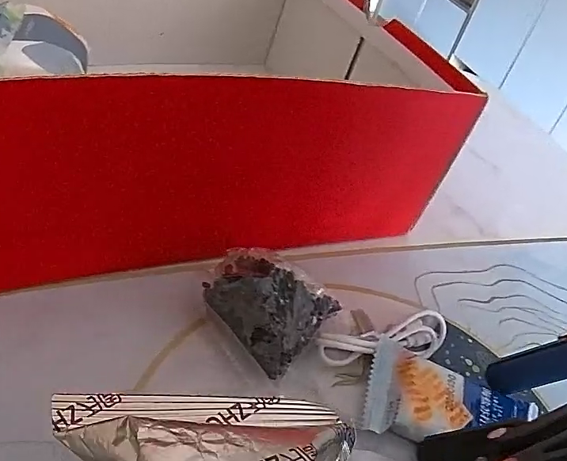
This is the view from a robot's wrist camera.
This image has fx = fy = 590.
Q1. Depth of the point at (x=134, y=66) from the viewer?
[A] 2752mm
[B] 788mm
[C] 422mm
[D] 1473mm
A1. C

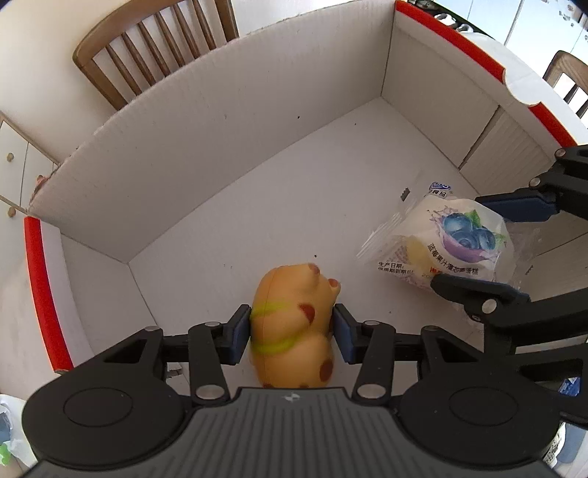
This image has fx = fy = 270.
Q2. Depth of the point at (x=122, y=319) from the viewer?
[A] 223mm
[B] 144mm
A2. B

